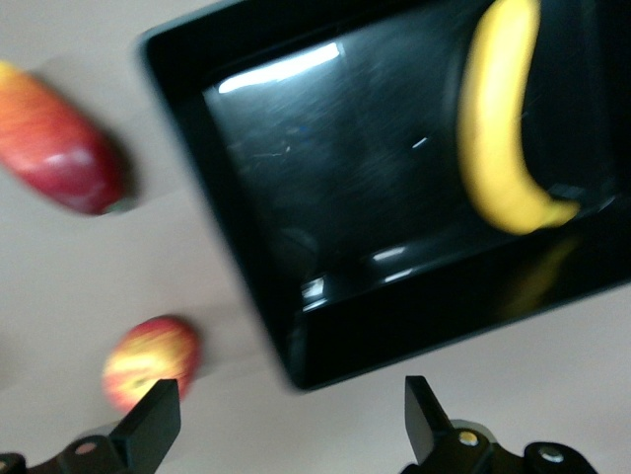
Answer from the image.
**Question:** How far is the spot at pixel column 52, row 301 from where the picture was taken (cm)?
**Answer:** 34.4 cm

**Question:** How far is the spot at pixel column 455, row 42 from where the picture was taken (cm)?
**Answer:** 29.5 cm

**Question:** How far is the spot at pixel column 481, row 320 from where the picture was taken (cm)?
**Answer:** 26.6 cm

